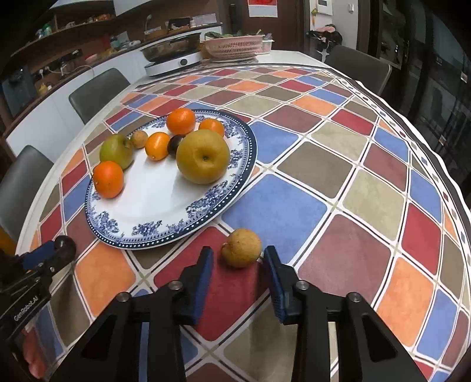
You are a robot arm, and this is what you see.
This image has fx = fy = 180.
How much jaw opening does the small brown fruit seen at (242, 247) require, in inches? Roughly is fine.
Something like 1 in.
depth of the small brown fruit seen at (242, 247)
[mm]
The camera is 110 mm from the small brown fruit seen at (242, 247).
